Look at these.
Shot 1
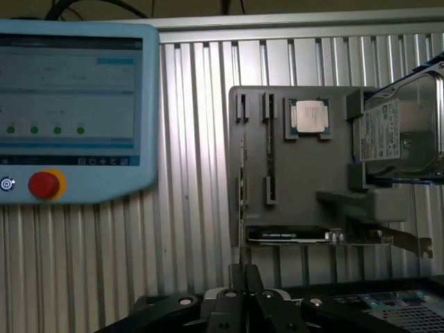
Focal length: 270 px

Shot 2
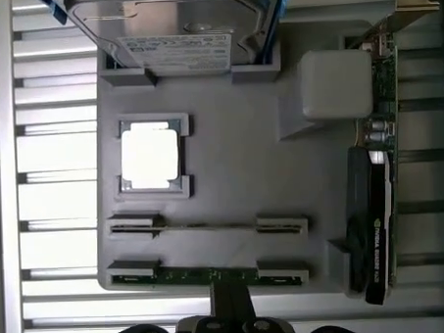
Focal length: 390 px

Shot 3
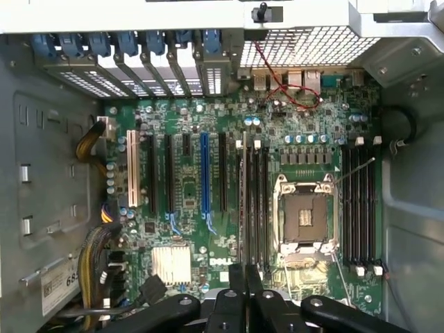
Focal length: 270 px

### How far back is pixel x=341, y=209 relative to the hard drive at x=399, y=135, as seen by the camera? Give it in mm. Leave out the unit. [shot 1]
95

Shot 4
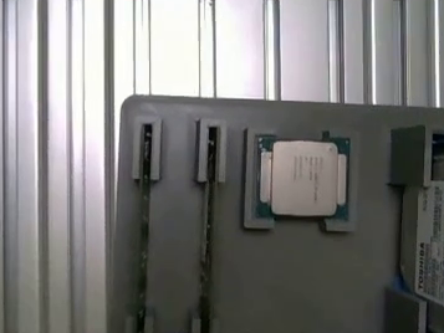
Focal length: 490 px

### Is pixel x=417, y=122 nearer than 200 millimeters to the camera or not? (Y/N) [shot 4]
N

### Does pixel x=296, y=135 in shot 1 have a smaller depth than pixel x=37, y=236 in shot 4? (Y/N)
N

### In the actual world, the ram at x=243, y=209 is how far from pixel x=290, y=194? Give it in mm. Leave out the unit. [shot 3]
58

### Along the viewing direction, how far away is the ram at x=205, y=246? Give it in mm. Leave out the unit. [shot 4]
275

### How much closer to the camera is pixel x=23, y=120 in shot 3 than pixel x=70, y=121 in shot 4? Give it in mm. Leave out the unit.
93

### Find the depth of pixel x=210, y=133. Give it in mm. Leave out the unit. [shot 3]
319

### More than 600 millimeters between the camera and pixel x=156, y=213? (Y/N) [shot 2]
N

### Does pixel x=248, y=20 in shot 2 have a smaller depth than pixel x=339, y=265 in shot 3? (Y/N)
Y

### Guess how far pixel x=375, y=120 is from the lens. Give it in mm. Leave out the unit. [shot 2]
233

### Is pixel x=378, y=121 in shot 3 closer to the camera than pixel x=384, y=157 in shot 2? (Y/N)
N

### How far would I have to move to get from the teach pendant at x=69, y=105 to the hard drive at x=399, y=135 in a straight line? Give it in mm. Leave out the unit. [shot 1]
381

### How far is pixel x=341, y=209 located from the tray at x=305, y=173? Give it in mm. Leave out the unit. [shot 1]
70

